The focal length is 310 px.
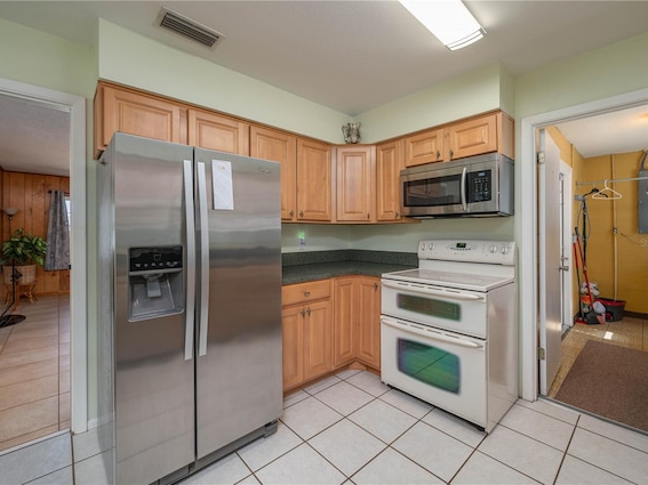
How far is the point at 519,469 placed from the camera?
1.68 meters

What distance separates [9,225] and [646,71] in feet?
29.0

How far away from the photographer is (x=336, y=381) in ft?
8.71

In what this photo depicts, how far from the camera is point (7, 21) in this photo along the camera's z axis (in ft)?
5.65

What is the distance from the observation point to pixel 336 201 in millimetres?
3005

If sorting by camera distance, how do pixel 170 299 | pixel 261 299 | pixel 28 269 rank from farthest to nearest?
pixel 28 269, pixel 261 299, pixel 170 299

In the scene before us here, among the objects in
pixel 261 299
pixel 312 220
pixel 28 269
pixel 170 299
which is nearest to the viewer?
pixel 170 299

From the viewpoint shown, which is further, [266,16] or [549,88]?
[549,88]

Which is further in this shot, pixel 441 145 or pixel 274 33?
pixel 441 145

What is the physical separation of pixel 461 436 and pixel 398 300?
3.07 ft

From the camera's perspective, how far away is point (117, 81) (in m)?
1.73

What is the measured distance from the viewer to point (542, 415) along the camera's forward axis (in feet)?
7.17

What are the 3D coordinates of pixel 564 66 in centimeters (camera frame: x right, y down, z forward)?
(170, -125, 222)

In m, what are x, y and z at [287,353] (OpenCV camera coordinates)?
(-0.28, 0.84, 2.30)

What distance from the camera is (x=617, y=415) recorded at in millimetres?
2174

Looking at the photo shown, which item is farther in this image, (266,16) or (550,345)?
(550,345)

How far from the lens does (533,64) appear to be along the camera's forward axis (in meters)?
2.27

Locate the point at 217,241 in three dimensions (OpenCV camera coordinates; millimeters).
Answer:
(-578, -7, 1638)

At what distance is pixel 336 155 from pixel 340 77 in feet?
2.44

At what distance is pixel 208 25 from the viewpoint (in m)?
1.78

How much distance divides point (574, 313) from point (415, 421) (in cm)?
345

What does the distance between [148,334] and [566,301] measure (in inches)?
182

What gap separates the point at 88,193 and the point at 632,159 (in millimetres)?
6260
